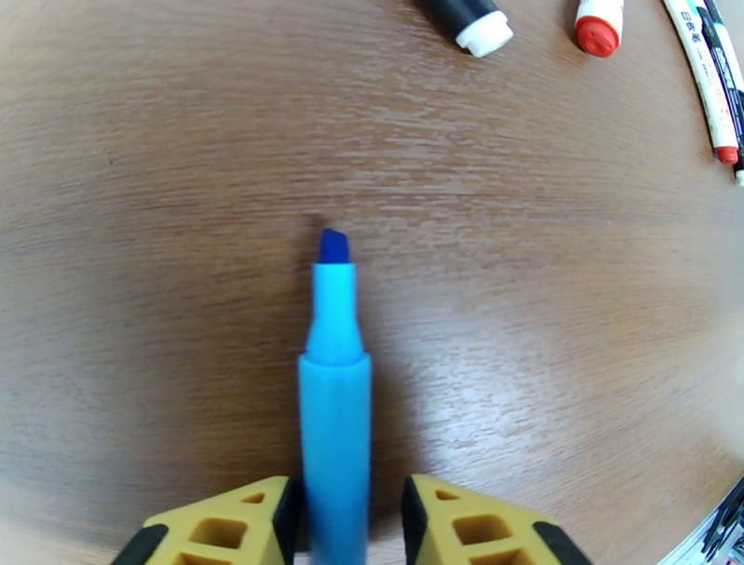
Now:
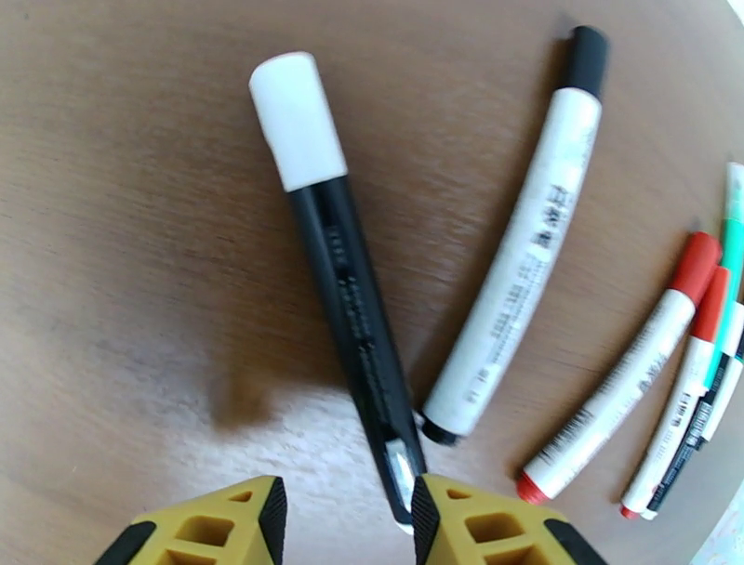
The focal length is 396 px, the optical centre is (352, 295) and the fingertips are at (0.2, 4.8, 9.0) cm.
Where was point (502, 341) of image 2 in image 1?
out of view
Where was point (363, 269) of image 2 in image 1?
out of view
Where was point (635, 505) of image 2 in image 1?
[725, 137]
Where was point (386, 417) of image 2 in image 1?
out of view
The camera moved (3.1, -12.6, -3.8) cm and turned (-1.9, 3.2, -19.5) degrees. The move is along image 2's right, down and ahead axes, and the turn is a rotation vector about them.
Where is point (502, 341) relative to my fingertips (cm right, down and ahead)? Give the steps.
Match in image 1: out of view, so can't triangulate
Depth ≈ 9.9 cm
Right of the camera ≈ 4.0 cm
Down from the camera ≈ 1.2 cm
Offset = (right, down, depth) - fingertips = (4.0, 1.2, 9.9) - (0.2, 4.8, 9.0) = (3.8, -3.6, 0.9) cm
If I closed now, would that point be between the fingertips? no
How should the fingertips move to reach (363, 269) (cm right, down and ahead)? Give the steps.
Match in image 1: out of view, so can't triangulate
Depth ≈ 9.0 cm
Right of the camera = (x - centre x) × depth / focal length = (363 - 352) × 9.0 / 396 = 0.2 cm
Down from the camera = (y - centre y) × depth / focal length = (269 - 295) × 9.0 / 396 = -0.6 cm
Offset = (right, down, depth) - fingertips = (0.2, -0.6, 9.0) - (0.2, 4.8, 9.0) = (0.0, -5.4, 0.0) cm
If I closed now, would that point be between the fingertips? no
